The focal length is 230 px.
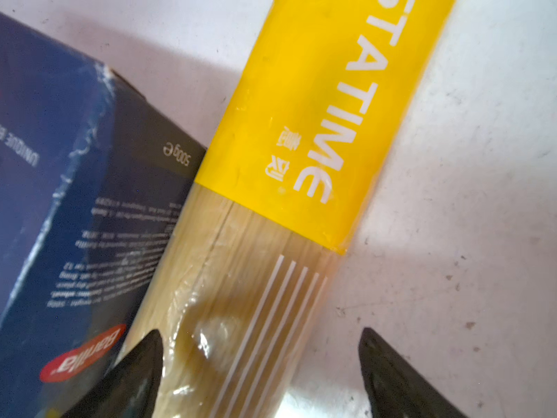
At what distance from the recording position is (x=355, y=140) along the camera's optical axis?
10.1 cm

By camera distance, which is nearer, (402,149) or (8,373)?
(8,373)

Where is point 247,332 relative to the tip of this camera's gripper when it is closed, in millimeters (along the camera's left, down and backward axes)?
(4, -1, -5)

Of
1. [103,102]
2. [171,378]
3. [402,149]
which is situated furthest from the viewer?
[402,149]

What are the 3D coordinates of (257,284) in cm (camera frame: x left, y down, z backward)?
(1.0, 3.0, -10.0)

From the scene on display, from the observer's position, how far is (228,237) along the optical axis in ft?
0.338

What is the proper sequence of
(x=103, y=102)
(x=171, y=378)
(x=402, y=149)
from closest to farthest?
(x=103, y=102)
(x=171, y=378)
(x=402, y=149)

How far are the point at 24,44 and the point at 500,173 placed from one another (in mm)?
192

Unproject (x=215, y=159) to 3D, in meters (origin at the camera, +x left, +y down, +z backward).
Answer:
(0.030, -0.022, -0.109)

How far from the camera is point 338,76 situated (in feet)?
0.338

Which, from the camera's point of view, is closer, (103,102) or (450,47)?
(103,102)

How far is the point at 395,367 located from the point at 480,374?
0.064 metres

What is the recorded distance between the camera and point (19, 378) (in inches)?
2.83

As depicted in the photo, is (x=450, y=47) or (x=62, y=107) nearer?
(x=62, y=107)

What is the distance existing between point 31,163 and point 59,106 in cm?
1.9

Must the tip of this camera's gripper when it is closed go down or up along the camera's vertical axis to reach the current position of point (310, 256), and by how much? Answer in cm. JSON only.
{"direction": "up", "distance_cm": 3.1}

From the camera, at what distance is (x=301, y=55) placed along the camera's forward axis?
0.349ft

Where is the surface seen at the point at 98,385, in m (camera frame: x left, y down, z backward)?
(0.051, 0.047, -0.063)

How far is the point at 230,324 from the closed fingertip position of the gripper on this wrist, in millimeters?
13

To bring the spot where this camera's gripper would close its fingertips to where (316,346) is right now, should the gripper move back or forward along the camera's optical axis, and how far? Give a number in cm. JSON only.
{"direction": "forward", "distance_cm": 2.4}

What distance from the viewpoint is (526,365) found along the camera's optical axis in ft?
0.349

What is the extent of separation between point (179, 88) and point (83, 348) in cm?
13.9

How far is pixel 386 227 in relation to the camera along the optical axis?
0.119 meters

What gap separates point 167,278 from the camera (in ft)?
0.349

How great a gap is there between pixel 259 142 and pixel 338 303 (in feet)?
0.270

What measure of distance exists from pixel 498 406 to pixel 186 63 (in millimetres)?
228

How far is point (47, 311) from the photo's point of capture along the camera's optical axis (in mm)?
72
